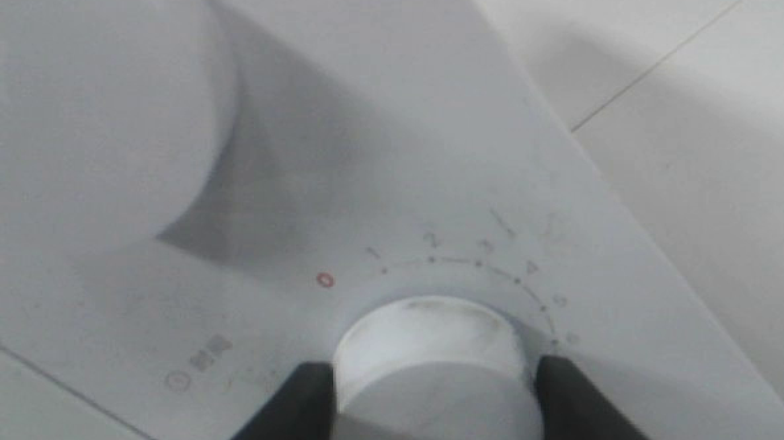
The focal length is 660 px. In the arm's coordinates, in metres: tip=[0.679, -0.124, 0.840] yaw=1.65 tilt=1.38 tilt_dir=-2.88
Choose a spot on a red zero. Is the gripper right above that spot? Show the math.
Red zero: at (324, 280)
Where the gripper would land: (424, 412)
Gap right in the picture ≈ 0.006 m (measured in the arm's xy plane; from this camera angle, the point appears left of the landing spot)
Gap up in the picture ≈ 0.005 m
Picture right, in the arm's axes = (cos(yaw), sin(yaw)) = (cos(1.65), sin(1.65)) = (-0.079, 0.997)
Picture up, in the arm's axes = (-sin(yaw), cos(yaw)) = (-0.997, -0.079)
Move = gap right * picture right + gap up * picture up = 0.006 * (-0.079, 0.997) + 0.005 * (-0.997, -0.079) = (-0.005, 0.006) m
Target = tip + move = (0.679, -0.124) + (-0.005, 0.006) = (0.674, -0.118) m
Distance to move = sqrt((-0.005)^2 + 0.006^2) = 0.008 m
Lined up (within 0.02 m)? 0.008 < 0.02, so yes
